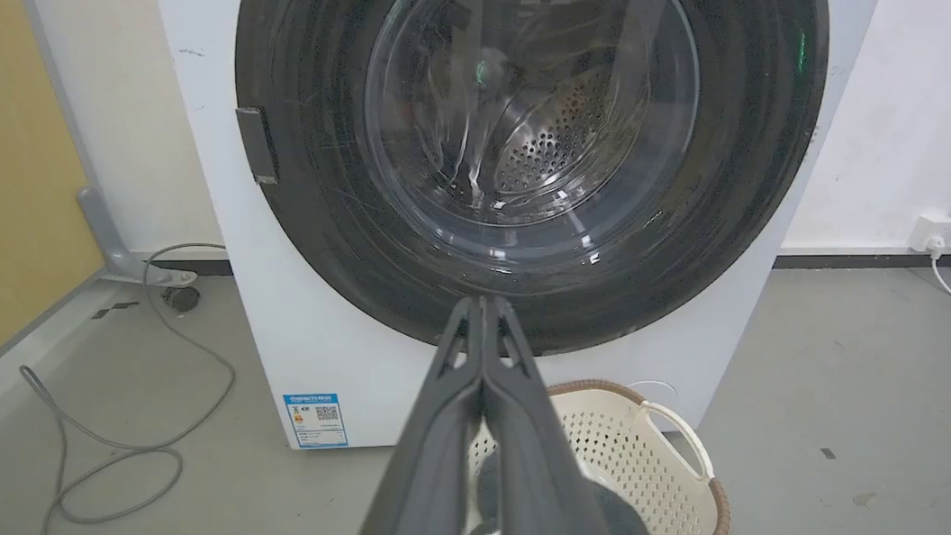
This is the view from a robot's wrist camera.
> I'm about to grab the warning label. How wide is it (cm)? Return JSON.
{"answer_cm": 7.1}
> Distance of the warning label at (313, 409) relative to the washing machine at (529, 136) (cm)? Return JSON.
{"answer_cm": 44.2}
